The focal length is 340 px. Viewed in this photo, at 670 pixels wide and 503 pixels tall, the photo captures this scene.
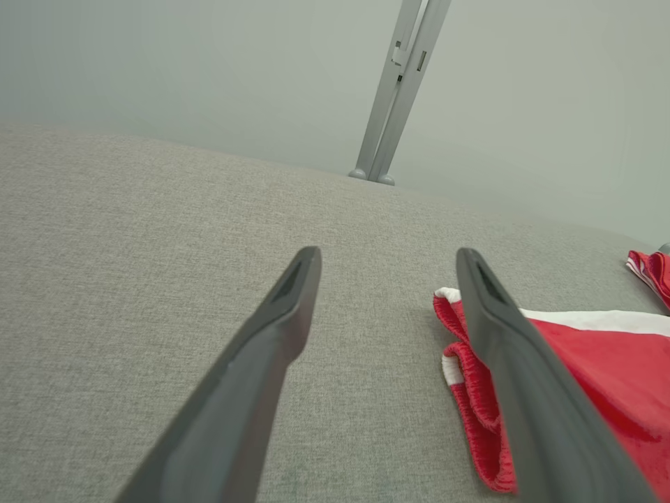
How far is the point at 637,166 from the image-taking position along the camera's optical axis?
0.75m

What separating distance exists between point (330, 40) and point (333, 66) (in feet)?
0.14

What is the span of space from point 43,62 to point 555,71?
3.089ft

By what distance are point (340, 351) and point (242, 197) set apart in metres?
0.19

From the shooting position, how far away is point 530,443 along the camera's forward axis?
0.192 feet

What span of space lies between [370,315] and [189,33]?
59.1 cm

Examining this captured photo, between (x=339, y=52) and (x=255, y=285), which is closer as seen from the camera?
(x=255, y=285)

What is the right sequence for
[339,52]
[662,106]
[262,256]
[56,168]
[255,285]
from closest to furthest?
[255,285]
[262,256]
[56,168]
[339,52]
[662,106]

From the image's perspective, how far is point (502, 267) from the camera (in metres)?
0.34

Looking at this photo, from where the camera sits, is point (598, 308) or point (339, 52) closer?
point (598, 308)

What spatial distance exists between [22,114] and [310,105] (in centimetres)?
53.2

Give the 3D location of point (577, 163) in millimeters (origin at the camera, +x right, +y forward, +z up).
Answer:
(588, 749, 213)

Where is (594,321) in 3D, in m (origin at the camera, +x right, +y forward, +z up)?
(0.255, 0.305, -0.070)

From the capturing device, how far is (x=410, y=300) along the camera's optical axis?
0.28 m

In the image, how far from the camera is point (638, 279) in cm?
41.1

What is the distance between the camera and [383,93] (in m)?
0.65

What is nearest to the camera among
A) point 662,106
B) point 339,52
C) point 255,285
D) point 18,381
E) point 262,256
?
point 18,381

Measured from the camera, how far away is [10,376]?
0.609 ft

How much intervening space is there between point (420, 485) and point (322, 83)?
0.64 meters

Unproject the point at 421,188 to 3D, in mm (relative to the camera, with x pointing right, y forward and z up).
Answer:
(207, 788, 150)

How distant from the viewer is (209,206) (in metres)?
0.32

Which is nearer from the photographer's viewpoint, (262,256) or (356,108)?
(262,256)

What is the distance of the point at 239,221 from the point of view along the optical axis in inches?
12.19
